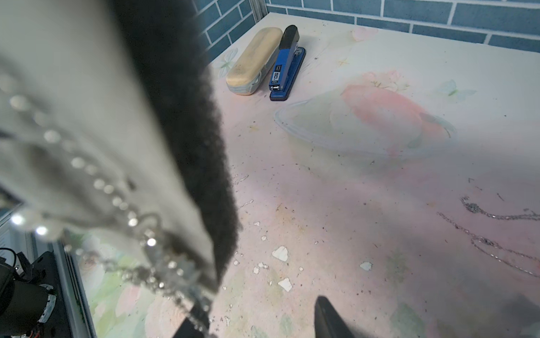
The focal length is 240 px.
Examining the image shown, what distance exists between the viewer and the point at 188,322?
0.252 ft

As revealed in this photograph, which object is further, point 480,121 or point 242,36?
point 242,36

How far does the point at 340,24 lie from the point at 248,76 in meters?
0.269

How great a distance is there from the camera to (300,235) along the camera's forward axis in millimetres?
315

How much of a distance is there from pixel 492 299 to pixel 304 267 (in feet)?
0.581

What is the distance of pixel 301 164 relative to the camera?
14.81 inches

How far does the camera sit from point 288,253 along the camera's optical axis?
12.07 inches

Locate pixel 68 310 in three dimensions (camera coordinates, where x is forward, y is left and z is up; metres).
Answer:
(0.336, 0.301, -0.197)

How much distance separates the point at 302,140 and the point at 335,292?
8.50 inches

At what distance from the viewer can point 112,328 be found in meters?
0.308

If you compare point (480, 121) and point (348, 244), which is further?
point (480, 121)

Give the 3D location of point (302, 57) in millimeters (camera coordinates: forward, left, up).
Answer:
(529, -70, 226)

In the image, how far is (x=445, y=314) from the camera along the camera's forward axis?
0.788ft

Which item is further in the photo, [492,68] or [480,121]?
[492,68]

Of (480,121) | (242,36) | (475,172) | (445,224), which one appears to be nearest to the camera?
(445,224)

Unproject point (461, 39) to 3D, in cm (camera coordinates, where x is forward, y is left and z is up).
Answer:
(45.8, -34.5, 21.8)

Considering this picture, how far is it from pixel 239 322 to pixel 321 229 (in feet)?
0.471

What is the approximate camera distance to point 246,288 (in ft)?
0.966

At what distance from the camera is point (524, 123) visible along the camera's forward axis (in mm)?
330

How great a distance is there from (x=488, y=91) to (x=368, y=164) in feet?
0.674

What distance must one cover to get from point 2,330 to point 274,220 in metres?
0.378

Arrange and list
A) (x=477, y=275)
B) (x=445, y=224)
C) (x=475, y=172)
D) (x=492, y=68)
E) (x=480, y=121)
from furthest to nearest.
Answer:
(x=492, y=68)
(x=480, y=121)
(x=475, y=172)
(x=445, y=224)
(x=477, y=275)

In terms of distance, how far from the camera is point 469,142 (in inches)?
13.10
